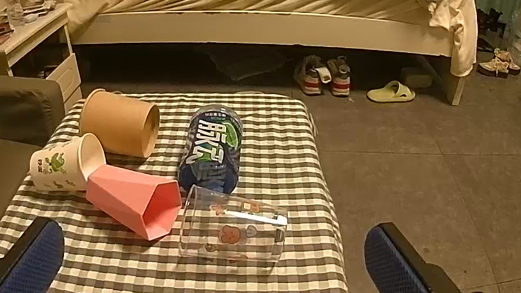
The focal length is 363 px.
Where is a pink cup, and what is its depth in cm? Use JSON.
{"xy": [134, 199], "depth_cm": 34.4}
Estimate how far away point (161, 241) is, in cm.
36.7
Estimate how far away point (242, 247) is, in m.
0.31
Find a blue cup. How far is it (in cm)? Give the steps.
Pixel: (212, 149)
Edges: (185, 147), (240, 153)
Span in the image = sqrt((240 - 185)^2 + (153 - 147)^2) = 55 px
Real span ≈ 6.3 cm
Depth = focal length * real span / span in the image = 363 * 6.3 / 55 = 41.6 cm
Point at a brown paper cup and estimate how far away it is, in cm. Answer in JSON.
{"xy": [120, 122], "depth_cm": 44.2}
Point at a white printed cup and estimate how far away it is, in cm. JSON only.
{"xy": [67, 163], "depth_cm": 38.6}
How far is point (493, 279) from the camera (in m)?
0.73
